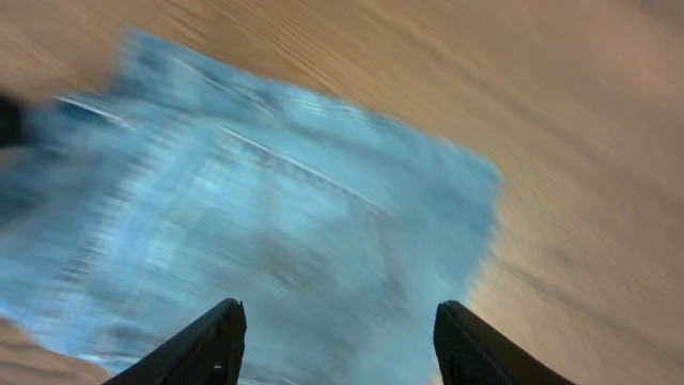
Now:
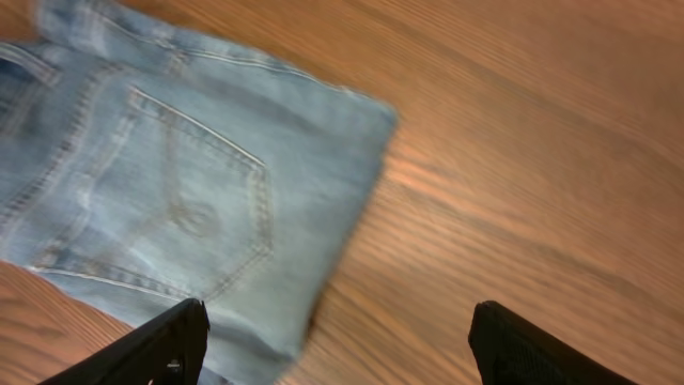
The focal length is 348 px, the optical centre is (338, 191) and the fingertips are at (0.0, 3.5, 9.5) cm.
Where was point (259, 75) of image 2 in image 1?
[357, 126]
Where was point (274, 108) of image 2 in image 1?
[381, 155]
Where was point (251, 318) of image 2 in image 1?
out of view
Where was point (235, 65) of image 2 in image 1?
[331, 117]
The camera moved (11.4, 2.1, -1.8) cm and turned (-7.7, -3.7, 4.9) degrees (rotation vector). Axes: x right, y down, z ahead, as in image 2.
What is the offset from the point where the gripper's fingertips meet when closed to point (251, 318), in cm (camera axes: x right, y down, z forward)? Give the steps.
Same point in image 1: out of view, so can't triangulate
Depth ≈ 24.0 cm
Right of the camera = (x - centre x) * depth / focal length = (251 - 338) * 24.0 / 348 = -6.0 cm
Down from the camera = (y - centre y) * depth / focal length = (318 - 191) * 24.0 / 348 = 8.8 cm
Offset = (right, down, depth) - fingertips = (-6.0, 8.8, 24.0) - (0.0, 3.5, 9.5) = (-6.0, 5.3, 14.5) cm
Between the fingers? no
